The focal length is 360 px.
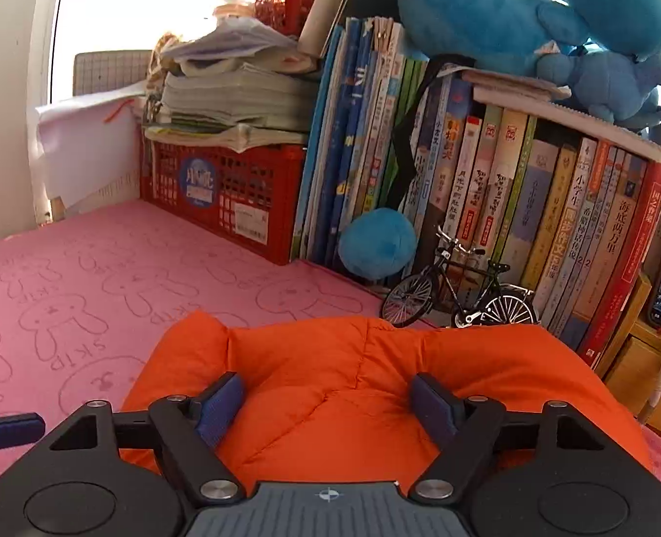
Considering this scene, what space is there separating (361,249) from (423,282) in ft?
0.22

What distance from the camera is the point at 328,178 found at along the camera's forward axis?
0.39 meters

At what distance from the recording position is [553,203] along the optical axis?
305 mm

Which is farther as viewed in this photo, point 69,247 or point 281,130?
point 69,247

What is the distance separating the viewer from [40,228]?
444mm

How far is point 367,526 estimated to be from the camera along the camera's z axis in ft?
0.15

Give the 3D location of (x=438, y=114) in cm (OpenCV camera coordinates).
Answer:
(10.4, -15.1, 32.3)

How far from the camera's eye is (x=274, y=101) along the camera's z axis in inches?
14.62

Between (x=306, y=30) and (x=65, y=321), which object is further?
(x=306, y=30)

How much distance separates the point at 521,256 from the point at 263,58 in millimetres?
349

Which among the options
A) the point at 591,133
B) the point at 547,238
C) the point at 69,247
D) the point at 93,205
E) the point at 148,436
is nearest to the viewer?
the point at 148,436

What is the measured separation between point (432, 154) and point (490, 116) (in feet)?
0.23

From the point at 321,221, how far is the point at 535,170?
0.24 metres

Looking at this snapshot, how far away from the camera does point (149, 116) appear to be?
0.48 metres

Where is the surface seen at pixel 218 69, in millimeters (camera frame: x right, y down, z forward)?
(-130, -237, 372)

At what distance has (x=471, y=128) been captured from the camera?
0.31 meters

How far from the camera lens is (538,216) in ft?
1.05

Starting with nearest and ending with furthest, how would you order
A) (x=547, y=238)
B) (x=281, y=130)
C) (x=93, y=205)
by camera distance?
(x=547, y=238) → (x=281, y=130) → (x=93, y=205)

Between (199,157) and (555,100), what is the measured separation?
448 millimetres

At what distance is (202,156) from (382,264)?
30.6 centimetres

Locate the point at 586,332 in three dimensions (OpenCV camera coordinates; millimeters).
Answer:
(251, 57, 289)

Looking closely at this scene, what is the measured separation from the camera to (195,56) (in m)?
0.41
